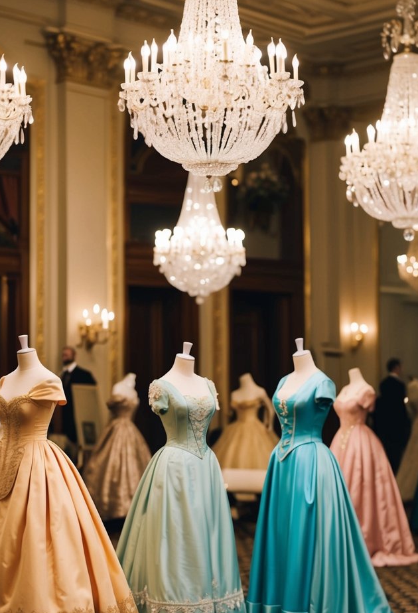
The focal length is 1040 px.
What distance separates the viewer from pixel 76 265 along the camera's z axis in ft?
33.3

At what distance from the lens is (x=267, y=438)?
410 inches

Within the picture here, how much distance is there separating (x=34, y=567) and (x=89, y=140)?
652 centimetres

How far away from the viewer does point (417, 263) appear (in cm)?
1209

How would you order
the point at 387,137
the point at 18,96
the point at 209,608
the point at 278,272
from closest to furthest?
1. the point at 209,608
2. the point at 18,96
3. the point at 387,137
4. the point at 278,272

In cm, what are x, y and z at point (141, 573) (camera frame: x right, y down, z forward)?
(-34, 134, 515)

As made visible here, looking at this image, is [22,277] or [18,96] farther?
[22,277]

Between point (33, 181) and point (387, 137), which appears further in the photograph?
point (33, 181)

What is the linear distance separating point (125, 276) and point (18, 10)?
2815 millimetres

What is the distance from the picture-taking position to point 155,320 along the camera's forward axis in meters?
11.5

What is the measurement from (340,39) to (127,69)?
6.96 meters

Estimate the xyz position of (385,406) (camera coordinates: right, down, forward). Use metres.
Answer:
(1.91, 1.08, 11.24)

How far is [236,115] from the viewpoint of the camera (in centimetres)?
555

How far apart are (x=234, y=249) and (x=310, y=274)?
9.79 feet

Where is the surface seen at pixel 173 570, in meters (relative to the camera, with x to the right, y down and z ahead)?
(-0.17, 1.29, 5.05)

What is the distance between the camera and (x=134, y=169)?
36.0 ft

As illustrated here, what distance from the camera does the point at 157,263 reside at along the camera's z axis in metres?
10.0

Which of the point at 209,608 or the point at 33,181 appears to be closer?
the point at 209,608

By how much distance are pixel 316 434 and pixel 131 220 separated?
5692 mm

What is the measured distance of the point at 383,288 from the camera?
1243 centimetres

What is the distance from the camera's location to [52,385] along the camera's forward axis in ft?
15.9

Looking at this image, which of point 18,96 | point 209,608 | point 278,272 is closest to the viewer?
point 209,608

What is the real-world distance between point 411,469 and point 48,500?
730 centimetres
